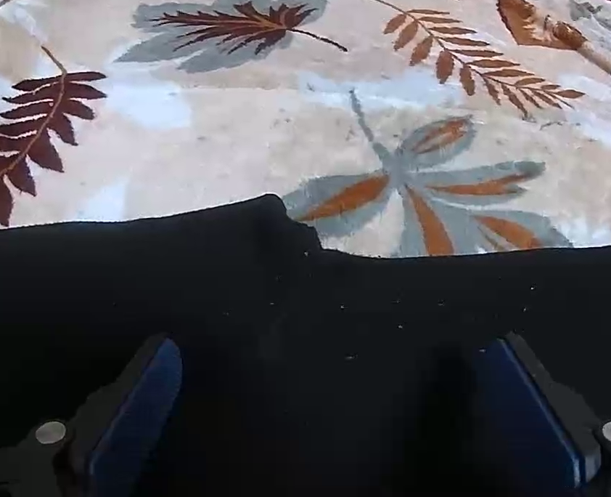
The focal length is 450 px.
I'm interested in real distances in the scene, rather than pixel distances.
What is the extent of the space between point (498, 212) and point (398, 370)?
0.108m

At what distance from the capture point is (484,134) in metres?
0.235

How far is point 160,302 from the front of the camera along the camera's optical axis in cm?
13.0

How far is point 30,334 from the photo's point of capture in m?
0.116

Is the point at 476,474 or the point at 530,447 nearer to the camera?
the point at 530,447

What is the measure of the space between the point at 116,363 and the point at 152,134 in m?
0.119

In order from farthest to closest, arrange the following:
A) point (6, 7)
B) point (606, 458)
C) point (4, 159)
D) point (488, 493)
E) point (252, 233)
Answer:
point (6, 7), point (4, 159), point (252, 233), point (488, 493), point (606, 458)

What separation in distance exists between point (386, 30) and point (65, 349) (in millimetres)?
295

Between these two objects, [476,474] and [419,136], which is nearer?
[476,474]

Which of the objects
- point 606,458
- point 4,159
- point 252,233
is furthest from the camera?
point 4,159

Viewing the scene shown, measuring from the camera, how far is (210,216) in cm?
15.2

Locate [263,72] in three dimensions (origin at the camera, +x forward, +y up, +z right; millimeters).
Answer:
(241, 100, -25)

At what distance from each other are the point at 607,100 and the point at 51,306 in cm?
40.3

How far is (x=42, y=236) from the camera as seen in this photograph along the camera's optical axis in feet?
0.439

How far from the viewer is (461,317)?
0.454 ft

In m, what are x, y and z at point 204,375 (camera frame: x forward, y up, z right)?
(0.121, -0.036, -0.029)

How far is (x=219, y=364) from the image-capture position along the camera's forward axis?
0.123 meters

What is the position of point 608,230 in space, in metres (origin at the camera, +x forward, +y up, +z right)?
(0.200, 0.007, 0.162)

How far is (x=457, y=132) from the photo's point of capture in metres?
0.231

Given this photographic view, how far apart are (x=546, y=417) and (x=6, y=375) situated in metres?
0.142

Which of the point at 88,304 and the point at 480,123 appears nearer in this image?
the point at 88,304

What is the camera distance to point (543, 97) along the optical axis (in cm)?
27.3

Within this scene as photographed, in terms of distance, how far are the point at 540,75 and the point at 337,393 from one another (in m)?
0.311
